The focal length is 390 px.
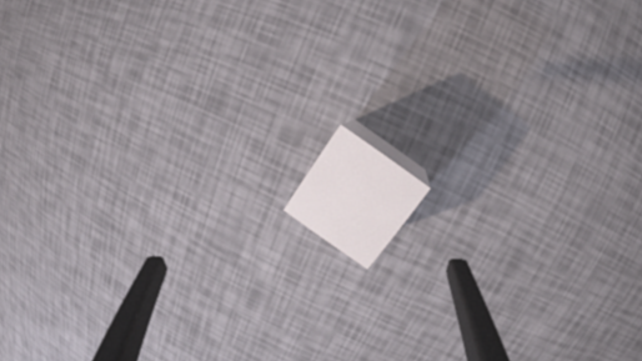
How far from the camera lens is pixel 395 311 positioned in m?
0.263

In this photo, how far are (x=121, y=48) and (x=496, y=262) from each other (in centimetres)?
31.6

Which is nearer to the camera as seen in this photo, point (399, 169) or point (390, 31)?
point (399, 169)

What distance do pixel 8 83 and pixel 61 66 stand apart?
94 millimetres

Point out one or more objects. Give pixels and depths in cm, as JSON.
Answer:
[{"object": "block", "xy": [359, 192], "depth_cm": 19.6}]

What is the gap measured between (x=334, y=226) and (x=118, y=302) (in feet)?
0.801

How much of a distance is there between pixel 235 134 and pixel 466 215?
0.530 feet

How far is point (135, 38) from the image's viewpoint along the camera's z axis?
10.41 inches

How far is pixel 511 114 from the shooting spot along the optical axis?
0.726ft

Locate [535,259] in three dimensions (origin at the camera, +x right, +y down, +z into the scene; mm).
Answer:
(144, 53, 235)

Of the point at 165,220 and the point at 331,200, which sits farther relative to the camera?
the point at 165,220

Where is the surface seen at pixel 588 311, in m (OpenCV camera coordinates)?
(0.196, 0.097, 0.232)

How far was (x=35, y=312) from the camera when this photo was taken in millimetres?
361

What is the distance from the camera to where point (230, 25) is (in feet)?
0.812

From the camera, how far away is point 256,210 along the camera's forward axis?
0.884ft

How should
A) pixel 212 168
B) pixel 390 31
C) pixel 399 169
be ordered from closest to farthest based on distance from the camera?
1. pixel 399 169
2. pixel 390 31
3. pixel 212 168

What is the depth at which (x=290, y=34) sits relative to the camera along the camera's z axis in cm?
24.1

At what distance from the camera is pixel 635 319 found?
0.735ft
